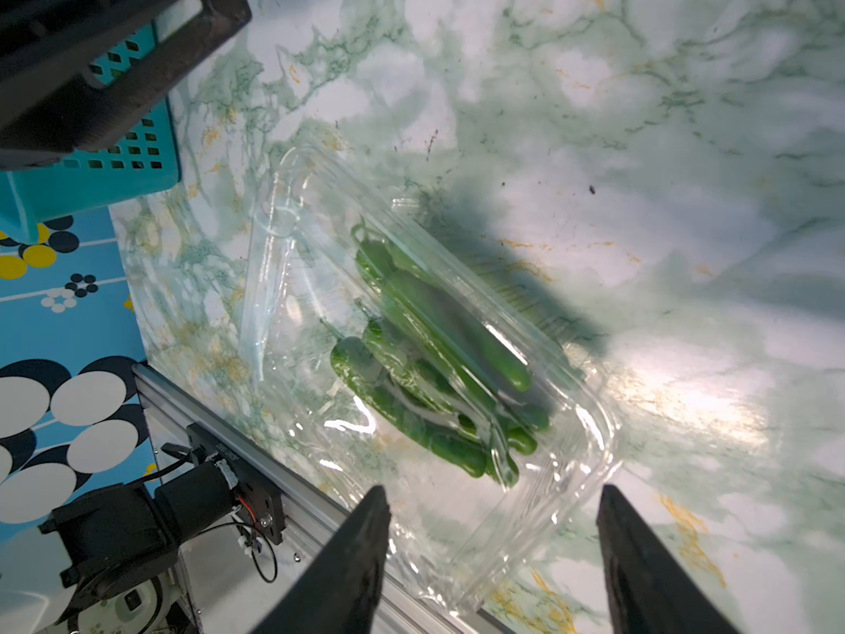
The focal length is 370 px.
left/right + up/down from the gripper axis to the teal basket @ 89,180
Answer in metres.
The gripper should go 0.299 m left and 0.037 m up.
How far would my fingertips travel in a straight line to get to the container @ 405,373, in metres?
That's about 0.086 m.
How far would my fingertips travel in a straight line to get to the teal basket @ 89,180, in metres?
That's about 0.374 m.
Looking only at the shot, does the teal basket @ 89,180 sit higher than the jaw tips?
Yes.
